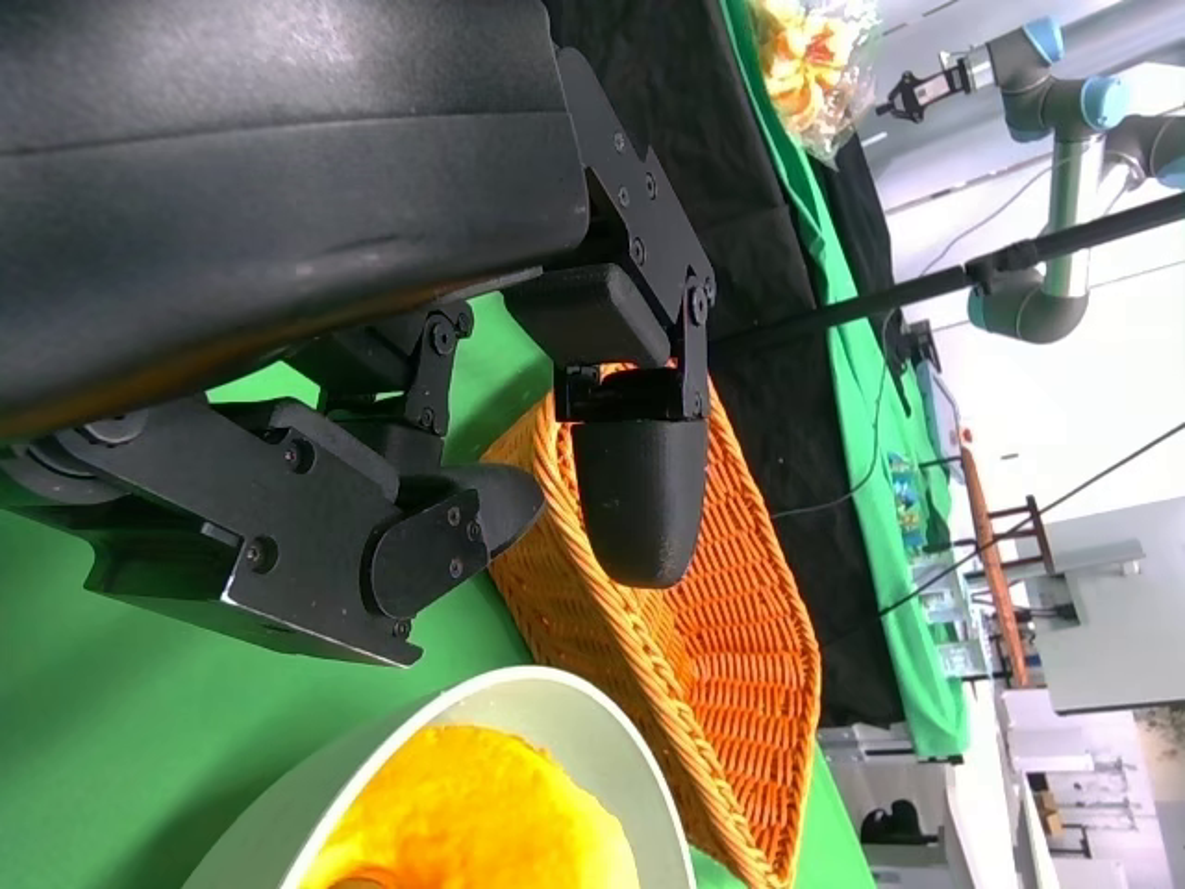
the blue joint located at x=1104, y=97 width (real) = 7 cm.
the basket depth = 50 cm.
